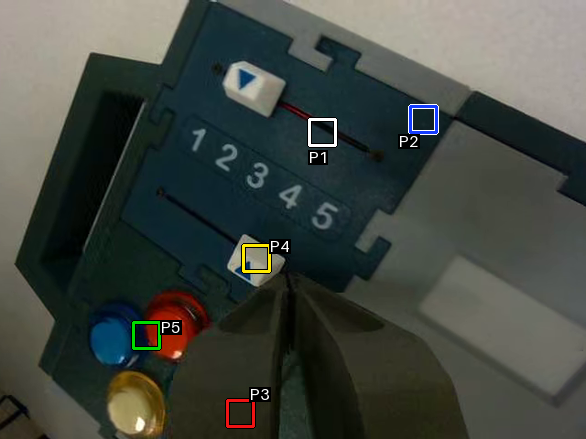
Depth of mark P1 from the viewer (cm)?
Around 14.0 cm
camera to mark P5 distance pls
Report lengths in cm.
Around 16.1 cm
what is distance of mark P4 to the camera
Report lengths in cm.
Around 14.2 cm
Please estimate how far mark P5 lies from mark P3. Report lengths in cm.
Around 10.8 cm
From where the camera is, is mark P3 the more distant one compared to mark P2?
No
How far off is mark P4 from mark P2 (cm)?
Around 7.4 cm
